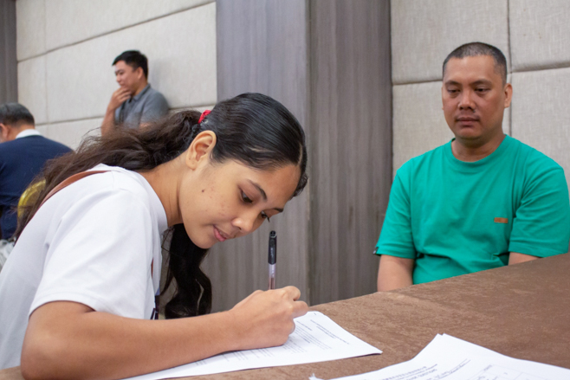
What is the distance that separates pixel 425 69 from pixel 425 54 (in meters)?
0.07

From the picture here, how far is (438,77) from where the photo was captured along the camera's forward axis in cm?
227

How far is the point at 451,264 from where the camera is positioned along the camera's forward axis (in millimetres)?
1558

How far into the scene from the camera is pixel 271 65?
2.36 metres

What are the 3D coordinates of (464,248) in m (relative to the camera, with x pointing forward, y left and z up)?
(1.55, -0.54, -0.18)

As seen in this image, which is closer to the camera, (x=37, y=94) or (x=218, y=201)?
(x=218, y=201)

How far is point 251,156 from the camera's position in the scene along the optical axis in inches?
35.5

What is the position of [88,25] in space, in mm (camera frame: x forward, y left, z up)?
(4105, 1544, 1297)

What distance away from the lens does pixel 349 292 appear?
2398mm

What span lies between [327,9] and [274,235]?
1540 millimetres

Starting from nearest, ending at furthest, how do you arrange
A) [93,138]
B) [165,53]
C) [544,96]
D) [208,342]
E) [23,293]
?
[208,342] → [23,293] → [93,138] → [544,96] → [165,53]

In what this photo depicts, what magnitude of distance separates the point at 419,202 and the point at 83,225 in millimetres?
1204

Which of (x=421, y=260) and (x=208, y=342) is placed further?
(x=421, y=260)

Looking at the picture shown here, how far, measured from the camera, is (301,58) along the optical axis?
2210mm

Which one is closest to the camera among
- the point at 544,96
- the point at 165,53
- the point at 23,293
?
the point at 23,293

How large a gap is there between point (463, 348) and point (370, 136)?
5.87ft

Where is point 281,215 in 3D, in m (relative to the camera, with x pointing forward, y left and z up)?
(2.35, 0.02, -0.11)

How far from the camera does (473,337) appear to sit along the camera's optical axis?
717 millimetres

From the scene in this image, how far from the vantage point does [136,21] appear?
11.9 feet

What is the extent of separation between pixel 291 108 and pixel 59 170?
1353 millimetres

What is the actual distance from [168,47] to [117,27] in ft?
2.28

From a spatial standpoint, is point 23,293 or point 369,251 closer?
point 23,293

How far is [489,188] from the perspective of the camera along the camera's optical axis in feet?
5.13
